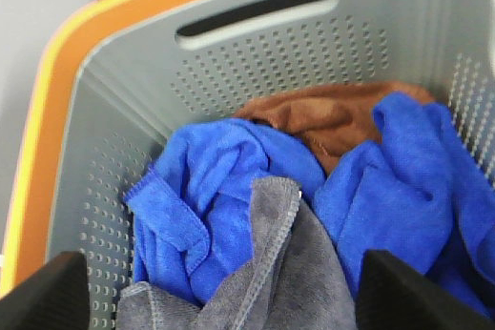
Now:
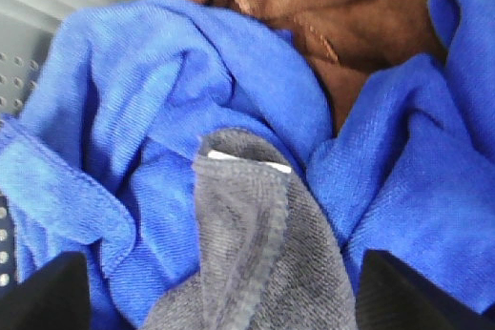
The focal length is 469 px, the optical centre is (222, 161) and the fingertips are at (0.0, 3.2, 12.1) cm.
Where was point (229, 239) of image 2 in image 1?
[268, 226]
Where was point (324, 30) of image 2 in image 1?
[321, 141]
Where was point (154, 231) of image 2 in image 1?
[221, 245]
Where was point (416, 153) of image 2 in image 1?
[366, 180]
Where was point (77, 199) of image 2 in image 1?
[179, 219]
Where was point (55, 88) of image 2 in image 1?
[169, 162]
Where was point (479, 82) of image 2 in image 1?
[396, 149]
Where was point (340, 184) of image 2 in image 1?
[330, 204]
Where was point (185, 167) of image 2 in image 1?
[241, 205]
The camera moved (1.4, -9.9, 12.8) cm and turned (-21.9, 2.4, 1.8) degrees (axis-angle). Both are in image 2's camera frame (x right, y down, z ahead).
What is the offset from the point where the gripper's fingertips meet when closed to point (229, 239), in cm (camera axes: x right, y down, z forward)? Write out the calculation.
Same point in image 1: (268, 226)
Lens distortion: small
With the camera's turn undone = (268, 226) rotated by (21.9, -2.4, -1.8) degrees = (248, 43)
Disparity in y = 43 - 239 = -196 px
Pixels from centre = 43 - 161 = -118 px
Depth = (focal length * move down - pixels from centre * move ahead) / disparity = (469 * (-9.9) - (-118) * 12.8) / (-196) = (-4643.1 - (-1510.4)) / (-196) = -3132.7 / (-196) = 16.0 cm
Right of the camera = (x - centre x) * depth / focal length = (229 - 222) * 16.0 / 469 = 0.2 cm
Down from the camera = (y - centre y) * depth / focal length = (239 - 161) * 16.0 / 469 = 2.7 cm
From the fingertips = (right, down, depth) - fingertips = (0.2, 2.7, 16.0) - (0.0, 3.2, 12.1) = (0.2, -0.5, 3.9) cm
Between the fingers? no
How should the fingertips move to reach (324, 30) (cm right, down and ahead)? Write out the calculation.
Same point in image 1: (321, 141)
Lens distortion: small
With the camera's turn undone = (321, 141) rotated by (21.9, -2.4, -1.8) degrees = (305, -53)
Disparity in y = -53 - 30 = -83 px
Pixels from centre = -53 - 161 = -214 px
Depth = (focal length * move down - pixels from centre * move ahead) / disparity = (469 * (-9.9) - (-214) * 12.8) / (-83) = (-4643.1 - (-2739.2)) / (-83) = -1903.9 / (-83) = 22.9 cm
Right of the camera = (x - centre x) * depth / focal length = (324 - 222) * 22.9 / 469 = 5.0 cm
Down from the camera = (y - centre y) * depth / focal length = (30 - 161) * 22.9 / 469 = -6.4 cm
From the fingertips = (right, down, depth) - fingertips = (5.0, -6.4, 22.9) - (0.0, 3.2, 12.1) = (5.0, -9.6, 10.8) cm
Between the fingers? no
